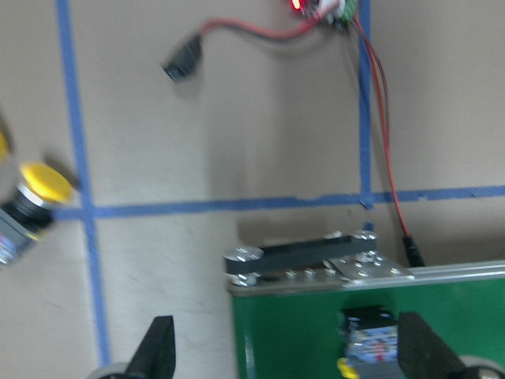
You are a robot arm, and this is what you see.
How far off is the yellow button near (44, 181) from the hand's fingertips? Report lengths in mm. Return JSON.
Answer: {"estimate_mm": 212}
